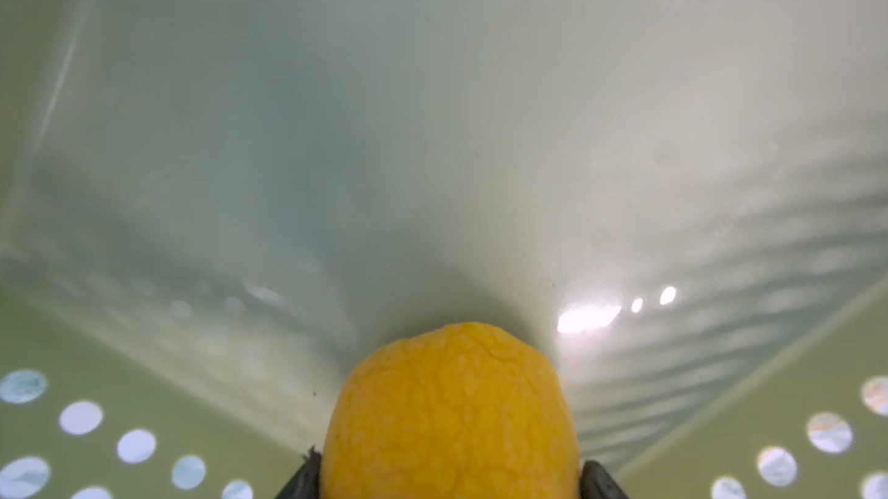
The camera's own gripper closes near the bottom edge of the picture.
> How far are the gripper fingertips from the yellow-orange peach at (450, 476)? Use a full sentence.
Distance from the claw tips to the yellow-orange peach at (450, 476) is estimated at 20 mm.
